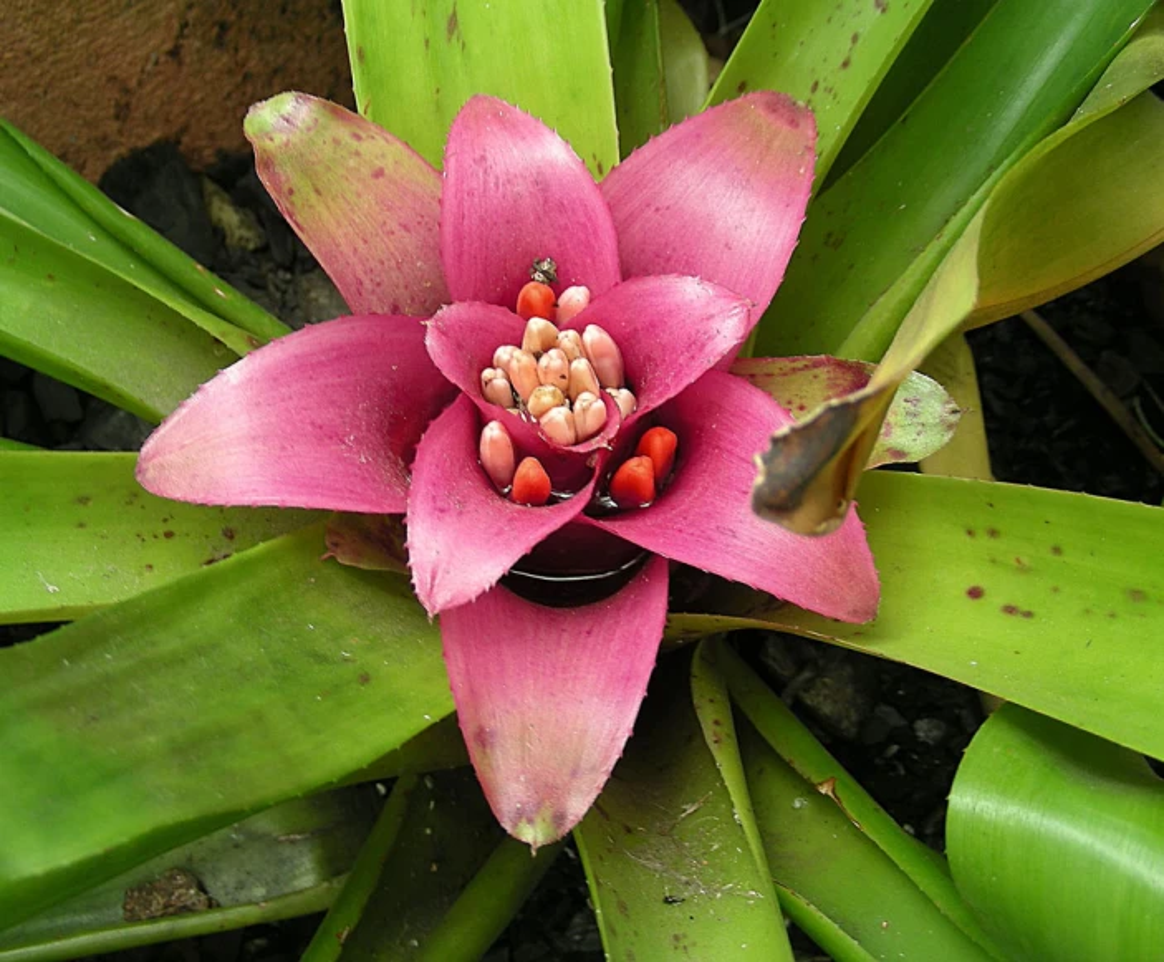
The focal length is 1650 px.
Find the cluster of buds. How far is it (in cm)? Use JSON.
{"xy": [562, 398], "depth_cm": 33.7}
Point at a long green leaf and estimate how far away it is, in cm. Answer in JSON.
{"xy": [843, 868], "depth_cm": 37.9}
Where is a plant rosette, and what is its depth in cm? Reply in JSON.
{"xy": [529, 404], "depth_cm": 33.6}
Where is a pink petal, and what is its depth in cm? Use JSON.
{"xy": [303, 423], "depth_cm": 32.8}
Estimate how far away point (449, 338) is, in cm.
33.3
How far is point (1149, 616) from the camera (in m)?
0.34
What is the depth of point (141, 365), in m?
0.41
